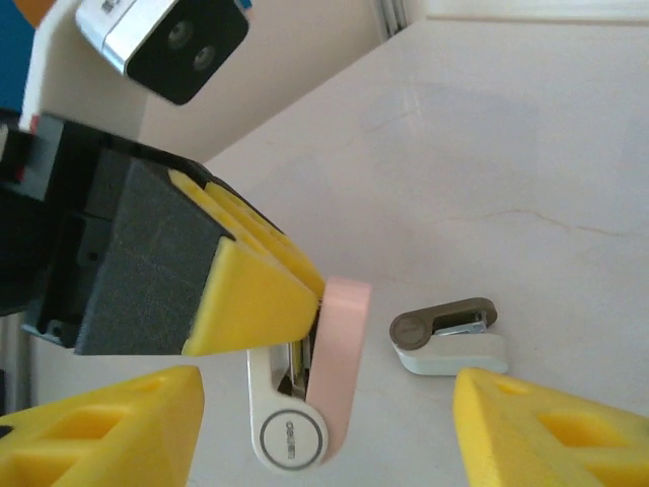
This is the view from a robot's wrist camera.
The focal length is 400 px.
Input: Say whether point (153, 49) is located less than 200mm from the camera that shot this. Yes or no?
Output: Yes
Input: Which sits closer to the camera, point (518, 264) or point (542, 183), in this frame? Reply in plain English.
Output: I'd say point (518, 264).
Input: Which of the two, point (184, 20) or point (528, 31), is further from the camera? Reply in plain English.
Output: Point (528, 31) is farther.
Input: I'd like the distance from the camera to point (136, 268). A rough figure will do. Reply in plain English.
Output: Its depth is about 107mm.
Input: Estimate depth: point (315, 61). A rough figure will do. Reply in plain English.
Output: I'd estimate 696mm.
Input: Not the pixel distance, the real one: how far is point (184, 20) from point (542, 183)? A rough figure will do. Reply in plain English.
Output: Somewhere around 300mm.
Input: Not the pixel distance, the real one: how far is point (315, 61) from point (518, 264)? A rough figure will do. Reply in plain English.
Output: Estimated: 555mm.
